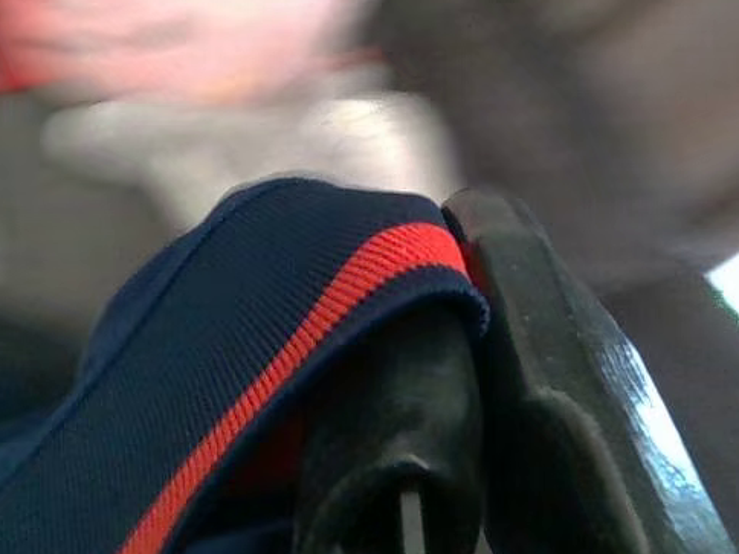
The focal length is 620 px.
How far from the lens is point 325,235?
70mm

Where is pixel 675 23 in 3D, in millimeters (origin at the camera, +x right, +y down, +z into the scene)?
(431, -357, 846)

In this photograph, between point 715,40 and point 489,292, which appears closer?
point 489,292

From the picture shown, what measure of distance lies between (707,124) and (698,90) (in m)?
0.049

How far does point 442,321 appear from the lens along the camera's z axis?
0.209 feet

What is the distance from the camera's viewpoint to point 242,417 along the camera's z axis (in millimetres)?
66

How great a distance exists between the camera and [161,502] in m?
0.072

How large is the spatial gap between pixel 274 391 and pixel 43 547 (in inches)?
1.75

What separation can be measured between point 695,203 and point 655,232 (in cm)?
6.9

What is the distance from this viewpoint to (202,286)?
3.16 inches

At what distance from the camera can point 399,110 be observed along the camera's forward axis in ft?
3.085

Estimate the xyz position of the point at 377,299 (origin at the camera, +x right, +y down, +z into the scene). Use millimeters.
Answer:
(1, 2, 60)

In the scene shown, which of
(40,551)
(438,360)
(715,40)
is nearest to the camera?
(438,360)

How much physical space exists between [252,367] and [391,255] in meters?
0.020

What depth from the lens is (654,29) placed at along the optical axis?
85.6 centimetres

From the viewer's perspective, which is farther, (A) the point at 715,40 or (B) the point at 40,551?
(A) the point at 715,40

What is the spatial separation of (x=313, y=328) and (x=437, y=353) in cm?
1.3

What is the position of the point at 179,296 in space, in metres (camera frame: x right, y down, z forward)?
(-0.026, 0.003, 0.083)

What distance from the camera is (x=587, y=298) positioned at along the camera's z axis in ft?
0.227

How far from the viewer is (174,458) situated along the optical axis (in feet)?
0.235

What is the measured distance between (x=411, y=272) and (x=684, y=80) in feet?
3.115

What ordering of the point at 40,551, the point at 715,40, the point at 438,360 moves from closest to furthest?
the point at 438,360, the point at 40,551, the point at 715,40

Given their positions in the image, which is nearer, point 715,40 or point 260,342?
point 260,342
